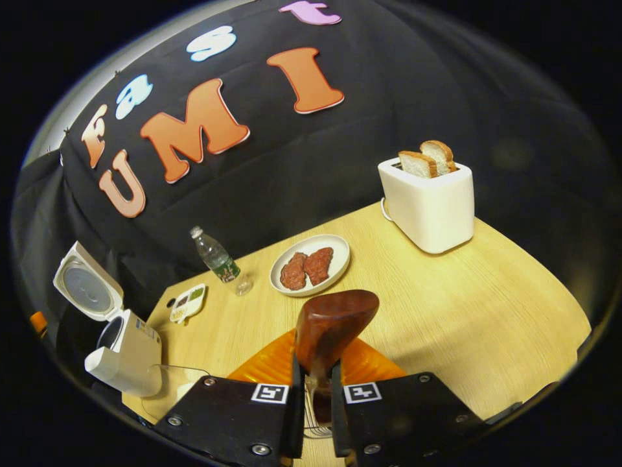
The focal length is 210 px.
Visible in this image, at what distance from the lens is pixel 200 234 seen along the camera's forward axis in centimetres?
44.5

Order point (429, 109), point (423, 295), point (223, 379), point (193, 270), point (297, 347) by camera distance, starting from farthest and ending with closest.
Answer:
1. point (193, 270)
2. point (429, 109)
3. point (423, 295)
4. point (297, 347)
5. point (223, 379)

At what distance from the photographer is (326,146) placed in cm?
60.6

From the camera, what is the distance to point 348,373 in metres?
0.077

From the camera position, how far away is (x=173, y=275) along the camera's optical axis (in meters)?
0.901

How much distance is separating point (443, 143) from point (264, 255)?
0.792 metres

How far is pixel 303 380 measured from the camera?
0.075 meters

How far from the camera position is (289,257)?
56.2 centimetres

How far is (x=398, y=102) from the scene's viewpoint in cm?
51.3

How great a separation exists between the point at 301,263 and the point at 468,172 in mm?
426

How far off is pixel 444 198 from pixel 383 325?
0.239 metres

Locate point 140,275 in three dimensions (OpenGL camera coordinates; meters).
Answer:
(-0.983, -0.265, -0.873)

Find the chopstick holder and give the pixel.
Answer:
(312, 425)

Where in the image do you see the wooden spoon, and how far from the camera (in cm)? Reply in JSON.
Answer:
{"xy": [330, 327], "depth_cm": 6.5}

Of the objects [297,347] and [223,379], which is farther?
[297,347]

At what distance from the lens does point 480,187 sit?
0.582 metres

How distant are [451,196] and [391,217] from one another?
24.5 cm

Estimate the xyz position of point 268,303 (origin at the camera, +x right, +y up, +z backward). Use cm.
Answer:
(-9.8, -18.1, -44.5)

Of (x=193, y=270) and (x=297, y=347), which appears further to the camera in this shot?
(x=193, y=270)
